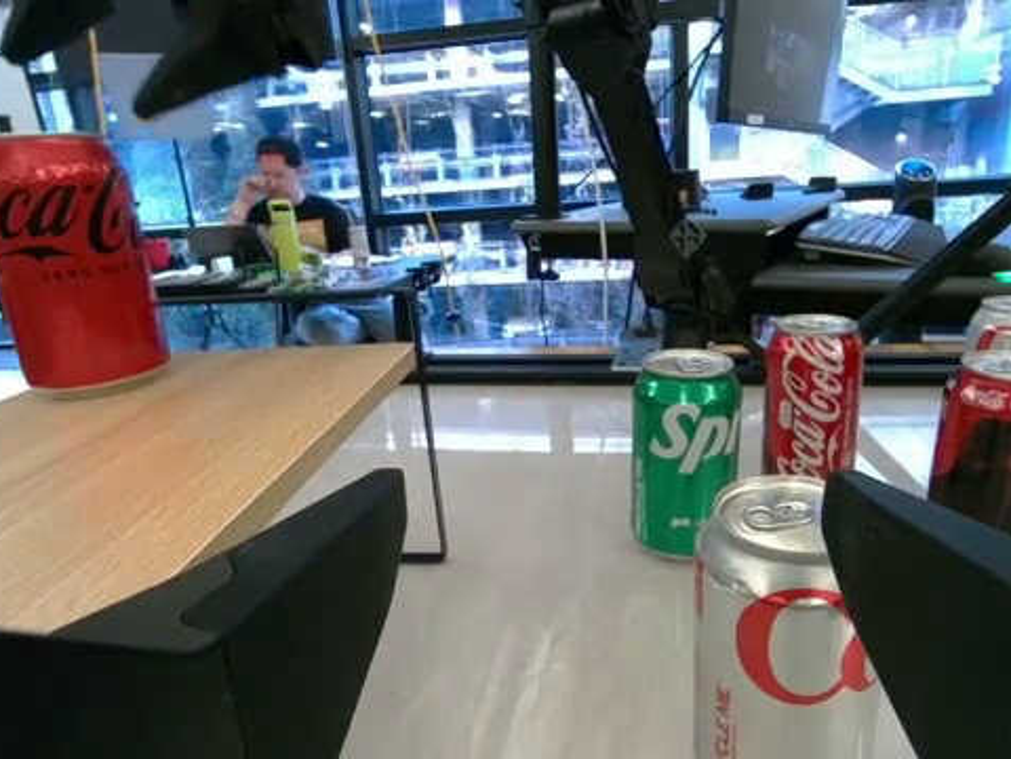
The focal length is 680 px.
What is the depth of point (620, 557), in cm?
43.3
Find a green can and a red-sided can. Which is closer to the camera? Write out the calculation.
Green can: pixel (685, 397), depth ≈ 38.4 cm
Red-sided can: pixel (811, 391), depth ≈ 46.1 cm
Depths: 38.4 < 46.1
Closer to the camera: green can
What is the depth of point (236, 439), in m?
0.259
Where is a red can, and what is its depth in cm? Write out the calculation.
Position in the image: (49, 190)
Edges: (35, 135), (98, 389)
Size in the image = √((98 − 35)² + (389 − 135)²) = 262 px
Actual size ≈ 11.4 cm
Depth = focal length × actual size ÷ size in the image = 680 × 11.4 ÷ 262 = 29.6 cm
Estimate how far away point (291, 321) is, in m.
2.704
